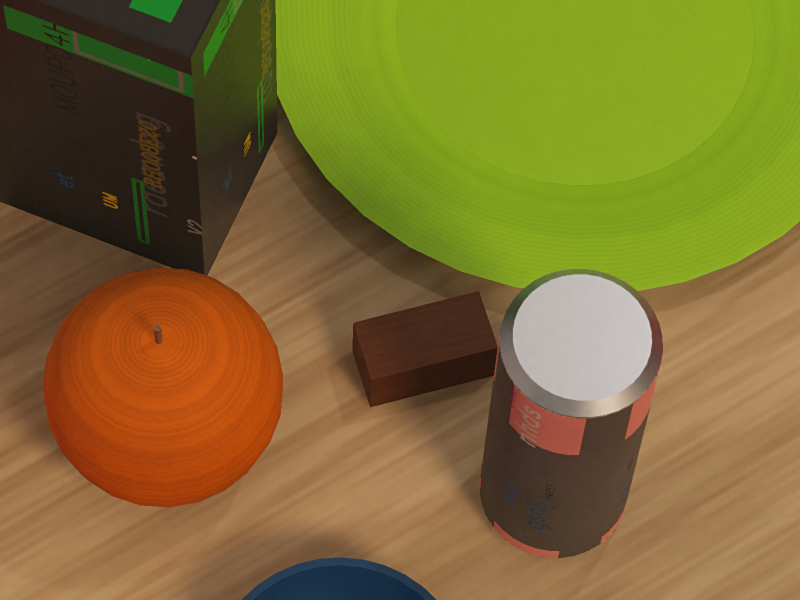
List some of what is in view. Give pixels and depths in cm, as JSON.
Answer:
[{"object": "can", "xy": [568, 411], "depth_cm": 100.3}]

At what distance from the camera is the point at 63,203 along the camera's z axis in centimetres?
115.5

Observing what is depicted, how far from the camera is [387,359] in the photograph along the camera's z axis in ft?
3.696

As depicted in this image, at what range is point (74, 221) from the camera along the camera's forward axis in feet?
3.822

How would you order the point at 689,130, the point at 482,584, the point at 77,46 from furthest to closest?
the point at 689,130
the point at 482,584
the point at 77,46

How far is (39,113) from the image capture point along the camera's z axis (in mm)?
1097

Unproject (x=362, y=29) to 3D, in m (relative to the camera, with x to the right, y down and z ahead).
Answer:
(-0.014, -0.104, 1.204)

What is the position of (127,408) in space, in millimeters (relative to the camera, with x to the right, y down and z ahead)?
(-92, 37, 1064)

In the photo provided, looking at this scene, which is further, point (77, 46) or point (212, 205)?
point (212, 205)

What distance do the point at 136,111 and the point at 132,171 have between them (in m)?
0.046

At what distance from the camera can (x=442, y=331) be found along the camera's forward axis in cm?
113.2

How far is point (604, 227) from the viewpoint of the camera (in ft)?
3.831

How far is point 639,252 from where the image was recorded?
116.1cm

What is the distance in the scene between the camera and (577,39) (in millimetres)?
1210

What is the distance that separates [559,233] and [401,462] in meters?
0.106

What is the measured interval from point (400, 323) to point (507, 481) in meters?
0.087

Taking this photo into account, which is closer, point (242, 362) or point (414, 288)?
point (242, 362)

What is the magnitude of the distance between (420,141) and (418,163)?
0.011 meters
